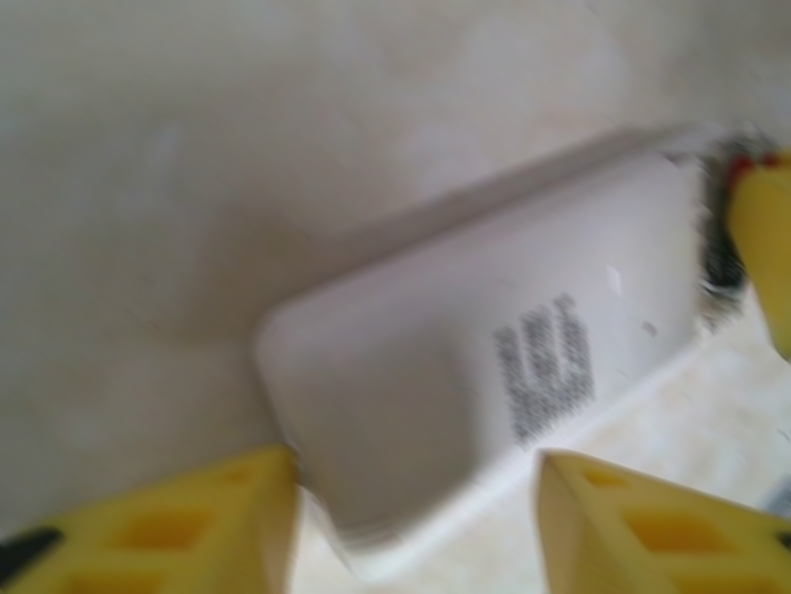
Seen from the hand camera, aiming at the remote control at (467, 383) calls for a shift up.
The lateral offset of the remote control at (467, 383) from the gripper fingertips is 0.008 metres to the right.
